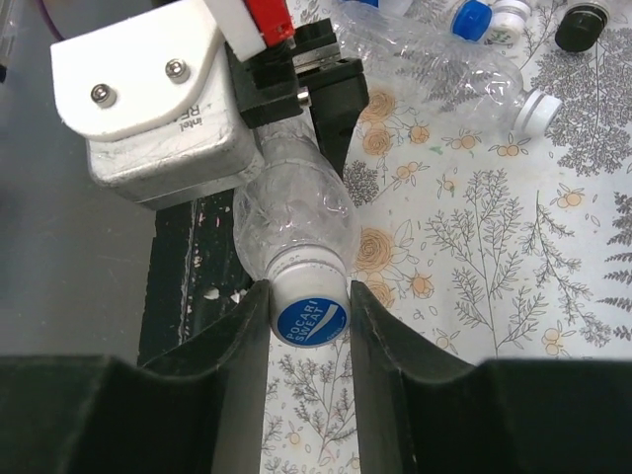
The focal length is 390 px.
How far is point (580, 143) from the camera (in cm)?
30.4
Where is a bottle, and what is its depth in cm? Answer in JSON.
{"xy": [297, 221], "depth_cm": 15.9}
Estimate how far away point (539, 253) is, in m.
0.295
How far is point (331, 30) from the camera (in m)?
0.147
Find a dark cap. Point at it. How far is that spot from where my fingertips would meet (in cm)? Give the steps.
Where the fingertips would meet: at (312, 291), depth ≈ 14.9 cm
Dark cap: at (583, 25), depth ≈ 29.1 cm
Forward = object depth − fingertip depth = 29.1 − 14.9 = 14.2 cm
Right of the fingertips ≈ 20.4 cm
Down from the fingertips ≈ -18.3 cm
Total distance = √(forward² + right² + down²) = √(14.2² + 20.4² + (-18.3)²) = 30.9 cm
